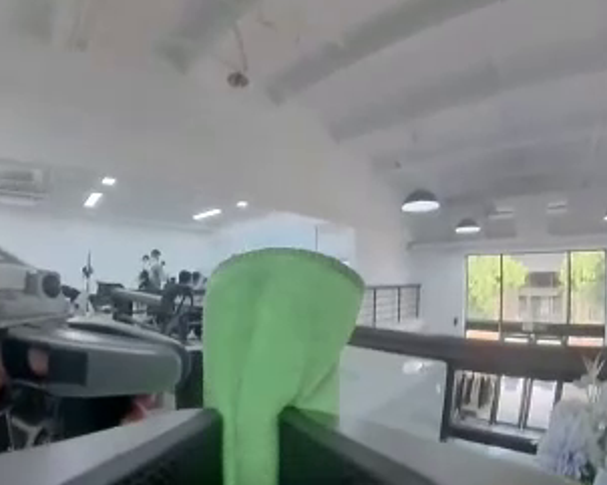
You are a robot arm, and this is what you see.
The depth of the point at (51, 71) is 2.22m.
The camera is separated from the green cloth at pixel (274, 355) by 0.10m.
The depth of the point at (296, 135) is 4.33m.
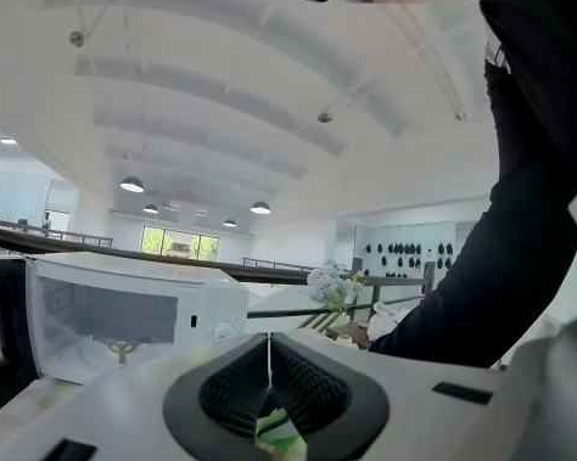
The depth of the point at (256, 196) is 6.19m.
The camera is separated from the point at (352, 204) by 3.82m.
The depth of the point at (385, 119) is 2.82m.
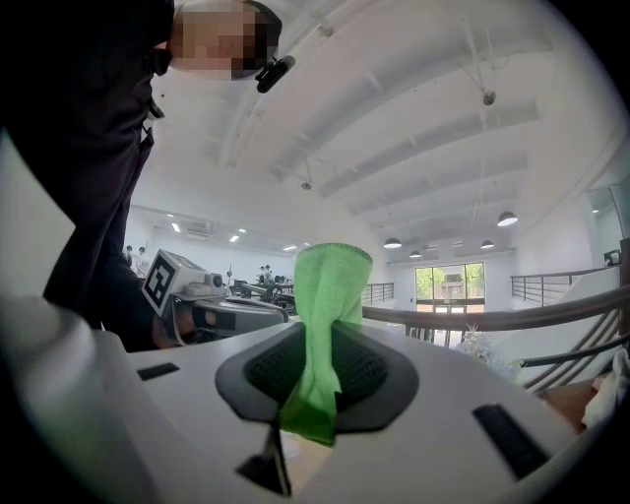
The depth of the point at (311, 148) is 2.56m.
The camera is separated from the green cloth at pixel (330, 324) by 0.10m.
The depth of the point at (303, 276) is 0.11m.
